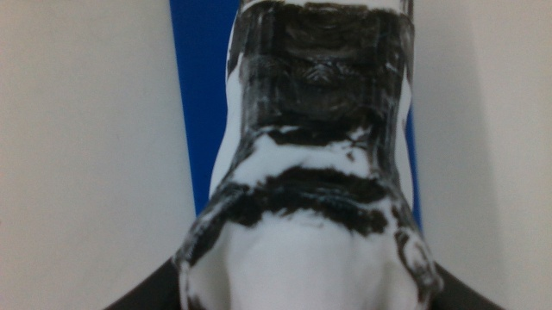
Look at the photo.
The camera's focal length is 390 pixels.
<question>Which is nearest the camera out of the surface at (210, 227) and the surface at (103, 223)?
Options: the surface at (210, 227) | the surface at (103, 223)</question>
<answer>the surface at (210, 227)</answer>
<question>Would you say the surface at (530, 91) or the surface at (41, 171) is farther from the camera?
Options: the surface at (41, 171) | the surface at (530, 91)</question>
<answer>the surface at (530, 91)</answer>
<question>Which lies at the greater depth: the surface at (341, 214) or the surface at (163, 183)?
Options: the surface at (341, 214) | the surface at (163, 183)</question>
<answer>the surface at (163, 183)</answer>
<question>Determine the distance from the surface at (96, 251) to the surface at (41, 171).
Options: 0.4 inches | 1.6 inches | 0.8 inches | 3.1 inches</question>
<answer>1.6 inches</answer>
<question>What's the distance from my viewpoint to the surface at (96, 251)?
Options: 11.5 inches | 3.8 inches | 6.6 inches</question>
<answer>6.6 inches</answer>
